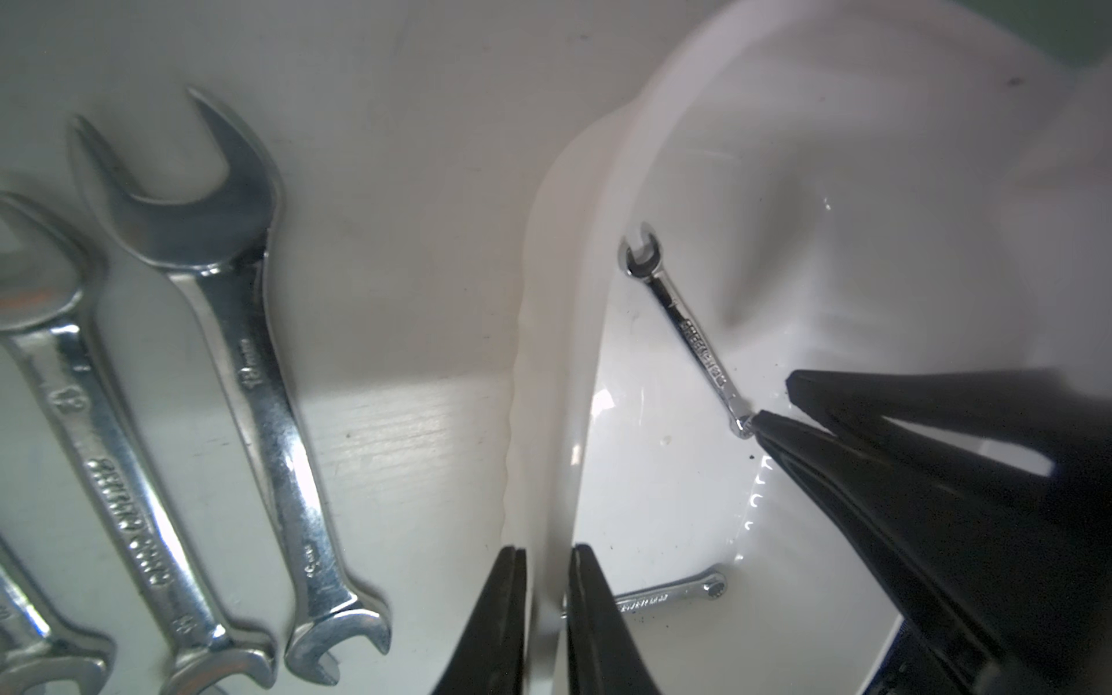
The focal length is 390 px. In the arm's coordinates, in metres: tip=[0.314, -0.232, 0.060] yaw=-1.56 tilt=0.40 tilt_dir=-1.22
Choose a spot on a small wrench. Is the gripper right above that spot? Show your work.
Small wrench: pixel (643, 266)
Where the gripper would land: (500, 448)
Error right in the image ~ 0.051 m
Error up in the image ~ 0.058 m
Image right, in the arm's axes = (cos(yaw), sin(yaw)) = (cos(-1.56), sin(-1.56)) = (0.011, -1.000)
Image up, in the arm's axes = (-sin(yaw), cos(yaw)) = (1.000, 0.011)
Move = error right * image right + error up * image up = 0.051 * (0.011, -1.000) + 0.058 * (1.000, 0.011) = (0.059, -0.050) m
Goal = tip + move = (0.314, -0.232) + (0.059, -0.050) = (0.373, -0.282) m
Distance to move = sqrt(0.059**2 + (-0.050)**2) = 0.077 m
Lined up (within 0.02 m)? 0.077 >= 0.02, so no
